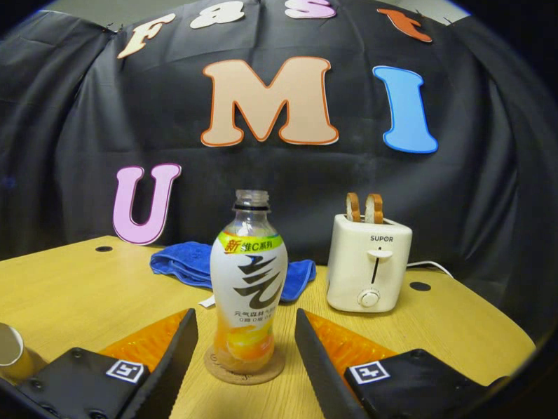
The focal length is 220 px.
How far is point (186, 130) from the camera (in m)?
0.629
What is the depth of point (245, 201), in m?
0.160
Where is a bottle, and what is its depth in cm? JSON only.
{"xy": [249, 260], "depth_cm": 14.9}
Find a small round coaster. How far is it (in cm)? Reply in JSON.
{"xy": [243, 379], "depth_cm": 18.5}
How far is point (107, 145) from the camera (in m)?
0.722
